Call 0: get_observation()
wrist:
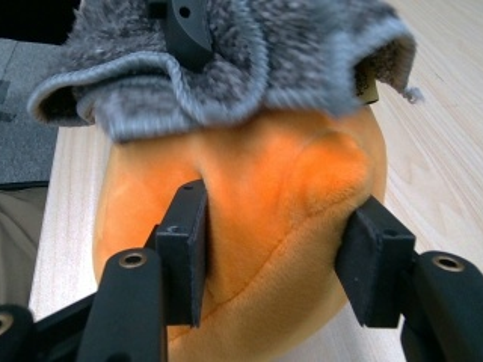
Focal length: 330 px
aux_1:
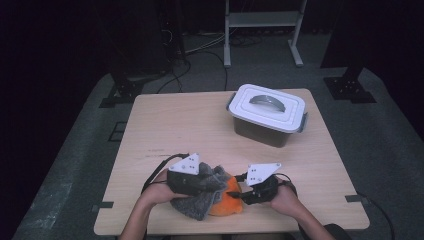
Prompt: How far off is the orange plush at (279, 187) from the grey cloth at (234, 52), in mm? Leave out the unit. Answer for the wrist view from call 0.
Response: 41

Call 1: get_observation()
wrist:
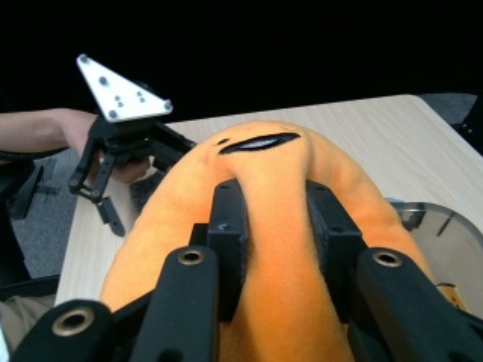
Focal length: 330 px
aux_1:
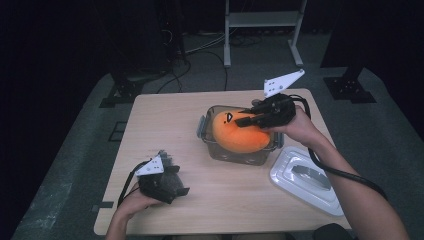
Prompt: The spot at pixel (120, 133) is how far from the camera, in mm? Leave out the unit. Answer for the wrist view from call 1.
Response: 333

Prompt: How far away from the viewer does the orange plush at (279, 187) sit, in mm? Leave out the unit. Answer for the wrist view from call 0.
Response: 83

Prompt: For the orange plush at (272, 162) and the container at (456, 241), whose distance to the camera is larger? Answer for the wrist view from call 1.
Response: container

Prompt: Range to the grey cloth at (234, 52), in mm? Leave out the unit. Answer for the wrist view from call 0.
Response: 92

